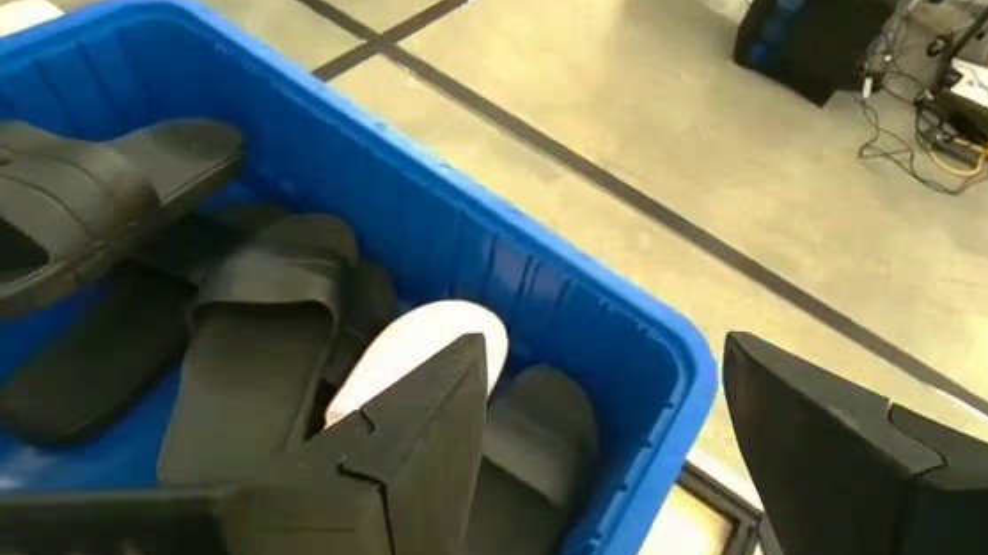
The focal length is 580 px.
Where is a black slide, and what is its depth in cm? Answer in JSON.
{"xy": [266, 311], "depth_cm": 44.5}
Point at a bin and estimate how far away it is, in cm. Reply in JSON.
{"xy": [139, 59], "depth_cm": 49.0}
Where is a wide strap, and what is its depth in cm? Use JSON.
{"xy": [77, 192], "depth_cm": 34.8}
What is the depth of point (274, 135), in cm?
51.2
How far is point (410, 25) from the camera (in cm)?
226.0
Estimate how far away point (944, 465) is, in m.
0.060
